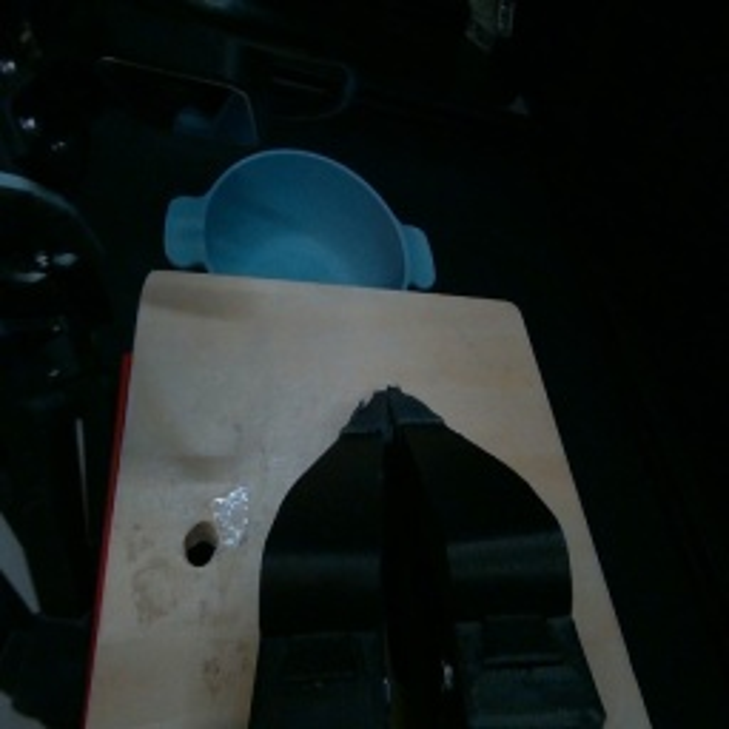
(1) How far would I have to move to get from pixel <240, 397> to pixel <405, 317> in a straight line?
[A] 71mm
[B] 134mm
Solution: A
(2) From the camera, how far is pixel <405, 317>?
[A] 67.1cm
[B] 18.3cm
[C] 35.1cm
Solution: B
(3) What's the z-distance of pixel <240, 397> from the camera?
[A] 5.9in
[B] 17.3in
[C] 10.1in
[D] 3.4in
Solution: A
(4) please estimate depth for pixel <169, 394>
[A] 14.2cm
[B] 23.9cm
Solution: A
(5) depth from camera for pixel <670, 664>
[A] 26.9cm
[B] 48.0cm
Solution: A
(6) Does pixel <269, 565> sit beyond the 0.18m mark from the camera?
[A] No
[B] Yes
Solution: A
